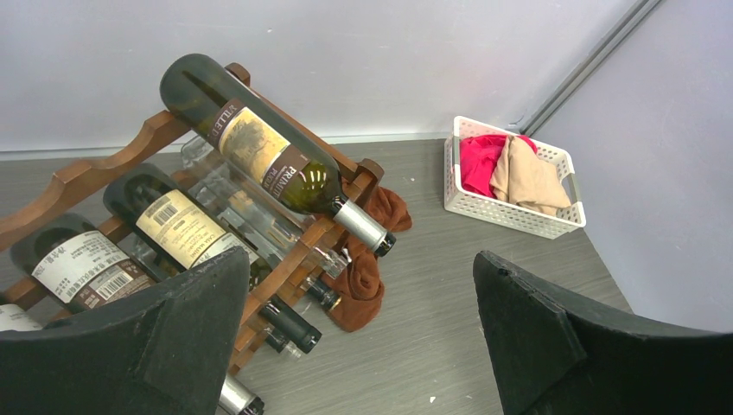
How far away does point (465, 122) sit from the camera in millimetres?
823

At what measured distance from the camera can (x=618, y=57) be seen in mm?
788

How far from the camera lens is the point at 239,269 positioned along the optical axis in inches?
5.38

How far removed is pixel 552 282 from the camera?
0.765 metres

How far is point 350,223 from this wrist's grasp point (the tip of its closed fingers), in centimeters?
24.5

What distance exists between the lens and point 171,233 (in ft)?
1.320

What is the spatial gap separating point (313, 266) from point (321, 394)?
20.3 cm

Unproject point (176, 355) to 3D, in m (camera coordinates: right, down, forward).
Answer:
(-0.048, 0.037, 0.093)

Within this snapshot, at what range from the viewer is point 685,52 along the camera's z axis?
2.230ft

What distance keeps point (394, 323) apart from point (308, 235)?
319mm

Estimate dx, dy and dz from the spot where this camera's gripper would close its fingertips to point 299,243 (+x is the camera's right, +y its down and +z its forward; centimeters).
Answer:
(-6.3, 1.5, 21.9)

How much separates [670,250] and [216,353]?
2.956 ft

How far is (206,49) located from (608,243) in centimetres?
89.7

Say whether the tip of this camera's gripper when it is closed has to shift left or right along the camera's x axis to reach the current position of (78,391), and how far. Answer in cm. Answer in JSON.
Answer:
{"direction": "left", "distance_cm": 4.6}

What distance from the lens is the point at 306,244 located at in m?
0.367

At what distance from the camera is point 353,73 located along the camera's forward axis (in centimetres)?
67.8

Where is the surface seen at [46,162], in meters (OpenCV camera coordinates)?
(-0.522, -0.078, 0.602)

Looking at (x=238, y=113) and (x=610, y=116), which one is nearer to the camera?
(x=238, y=113)

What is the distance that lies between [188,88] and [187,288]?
337 mm

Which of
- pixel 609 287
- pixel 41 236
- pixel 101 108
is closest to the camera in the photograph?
pixel 41 236

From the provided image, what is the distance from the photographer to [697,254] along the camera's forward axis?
0.695 metres

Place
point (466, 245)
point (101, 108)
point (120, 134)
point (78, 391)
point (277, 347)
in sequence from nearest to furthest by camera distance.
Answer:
1. point (78, 391)
2. point (277, 347)
3. point (101, 108)
4. point (120, 134)
5. point (466, 245)

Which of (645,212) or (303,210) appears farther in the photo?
(645,212)

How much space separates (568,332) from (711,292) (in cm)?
85.8

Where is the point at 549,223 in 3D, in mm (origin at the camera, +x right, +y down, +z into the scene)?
(379, 28, 770)

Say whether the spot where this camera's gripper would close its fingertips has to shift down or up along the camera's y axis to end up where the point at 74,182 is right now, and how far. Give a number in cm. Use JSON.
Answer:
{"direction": "up", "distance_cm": 4.3}
